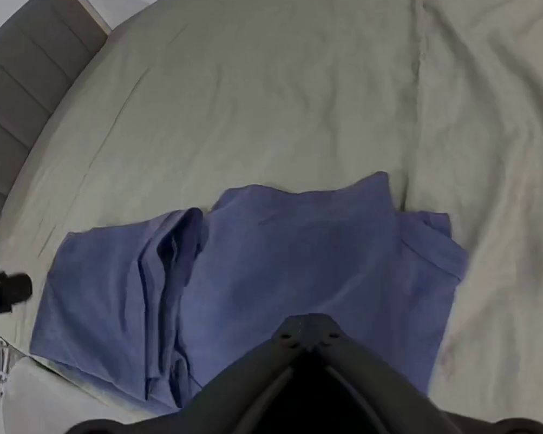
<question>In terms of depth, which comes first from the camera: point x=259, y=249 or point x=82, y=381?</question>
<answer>Point x=259, y=249, by the look of it.</answer>
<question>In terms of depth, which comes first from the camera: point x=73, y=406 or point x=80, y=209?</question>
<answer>Point x=73, y=406, by the look of it.</answer>
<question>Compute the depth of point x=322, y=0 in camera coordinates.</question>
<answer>I'd estimate 39.2 cm.</answer>
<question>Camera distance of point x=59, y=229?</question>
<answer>Roughly 41.5 cm from the viewpoint.</answer>
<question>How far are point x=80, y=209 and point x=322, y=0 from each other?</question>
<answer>My estimate is 48.5 cm.</answer>
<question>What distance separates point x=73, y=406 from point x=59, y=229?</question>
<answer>It's about 26.7 cm.</answer>
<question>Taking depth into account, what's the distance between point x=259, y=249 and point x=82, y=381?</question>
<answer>Just about 25.9 cm.</answer>
